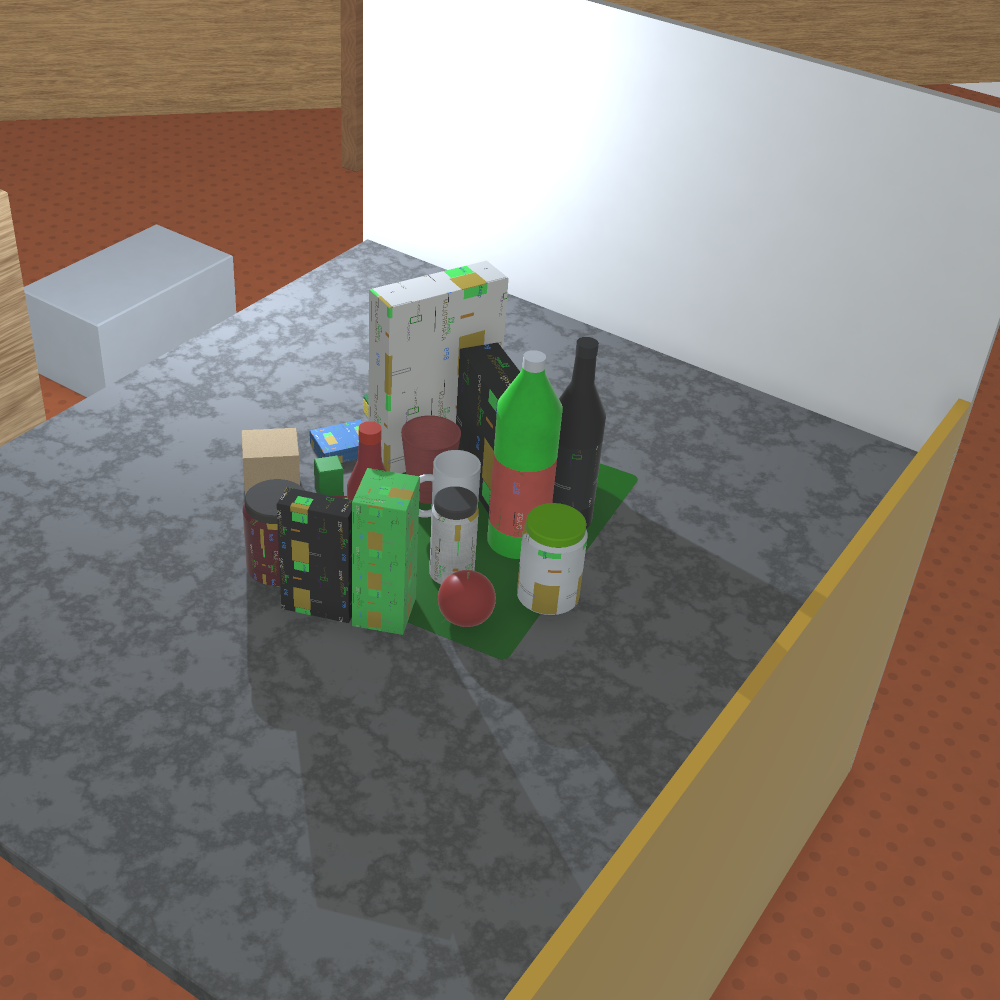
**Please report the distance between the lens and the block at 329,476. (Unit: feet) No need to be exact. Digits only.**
7

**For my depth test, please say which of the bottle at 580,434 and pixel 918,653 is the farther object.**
pixel 918,653

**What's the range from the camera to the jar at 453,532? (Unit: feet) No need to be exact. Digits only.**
6

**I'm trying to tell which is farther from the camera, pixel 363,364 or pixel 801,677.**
pixel 363,364

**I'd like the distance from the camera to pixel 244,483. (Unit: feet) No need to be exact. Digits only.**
6

